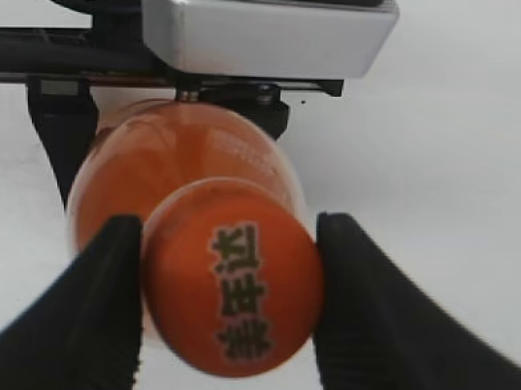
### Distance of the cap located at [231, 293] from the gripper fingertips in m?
Roughly 0.019 metres

